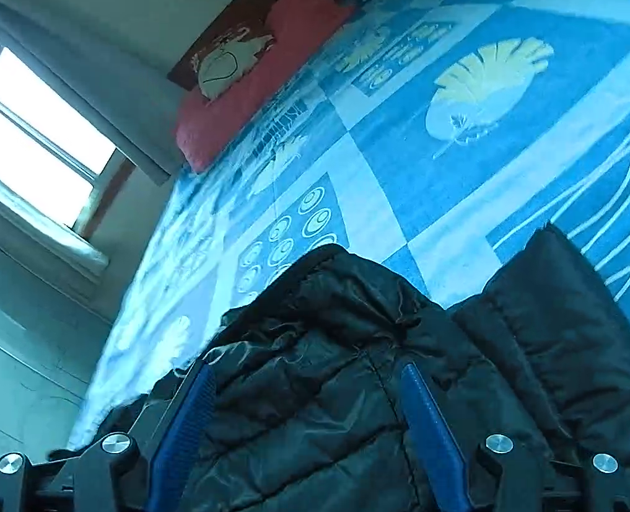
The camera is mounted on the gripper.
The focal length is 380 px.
Prompt: What's farther from the viewpoint: the surface at (x=215, y=199) or the surface at (x=569, y=173)?
Response: surface at (x=215, y=199)

Prompt: What's farther from the viewpoint: the surface at (x=34, y=60) or the surface at (x=318, y=159)?
Response: surface at (x=34, y=60)

Prompt: What's farther from the viewpoint: the surface at (x=166, y=421) or the surface at (x=487, y=276)?
Response: surface at (x=487, y=276)

Prompt: I'd like to know the distance between the surface at (x=569, y=173) and the surface at (x=396, y=68). (in millimeters) Digits only.
Response: 339

Prompt: Calculate the distance from the surface at (x=487, y=276) to the surface at (x=166, y=421). (in millimeters) Digits only.
Response: 159

Prompt: What's the distance from my viewpoint to the surface at (x=396, y=68)? (in millimeters) Digits only.
Response: 441

